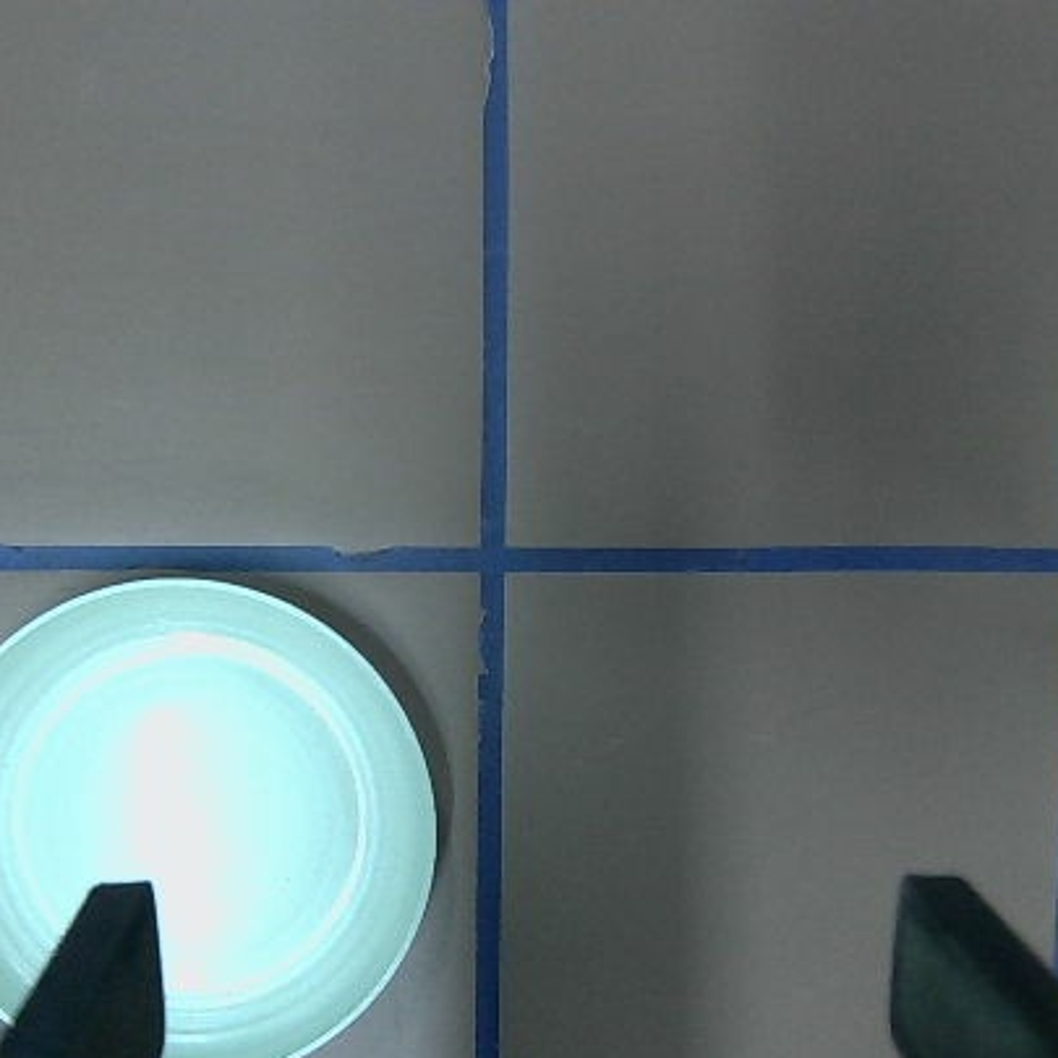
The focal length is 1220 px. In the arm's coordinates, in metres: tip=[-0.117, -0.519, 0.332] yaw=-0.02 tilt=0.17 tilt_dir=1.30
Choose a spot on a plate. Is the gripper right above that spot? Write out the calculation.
Plate: pixel (181, 732)
Where the gripper would land: (452, 681)
Offset right in the picture ≈ -0.108 m
Offset up in the picture ≈ -0.018 m
Picture right, in the arm's axes = (cos(yaw), sin(yaw)) = (cos(-0.02), sin(-0.02)) = (1.000, -0.020)
Picture up, in the arm's axes = (-sin(yaw), cos(yaw)) = (0.020, 1.000)
Move = offset right × picture right + offset up × picture up = -0.108 × (1.000, -0.020) + (-0.018) × (0.020, 1.000) = (-0.108, -0.016) m
New position = tip + move = (-0.117, -0.519) + (-0.108, -0.016) = (-0.225, -0.535) m
Distance to move = √((-0.108)² + (-0.016)²) = 0.109 m
Lined up (within 0.02 m)? 0.109 ≥ 0.02, so no
